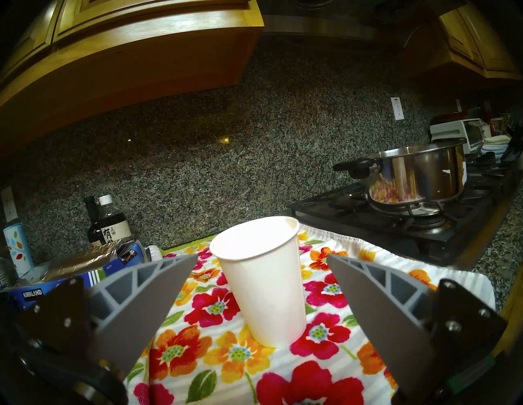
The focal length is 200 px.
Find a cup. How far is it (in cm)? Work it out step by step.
Pixel: (269, 236)
Opposite edges: (253, 220), (261, 344)
Size in the image = √((261 − 253)² + (344 − 220)²) = 124 px
Real size ≈ 12.4 cm
Distance from the camera = focal length × real size ÷ size in the image = 200 × 12.4 ÷ 124 = 20.0 cm
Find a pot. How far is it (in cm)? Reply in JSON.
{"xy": [409, 180], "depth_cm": 28.7}
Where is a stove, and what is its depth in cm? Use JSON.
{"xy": [445, 238], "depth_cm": 21.4}
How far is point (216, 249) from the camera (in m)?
0.168
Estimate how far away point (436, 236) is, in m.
0.225
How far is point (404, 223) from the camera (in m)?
0.299
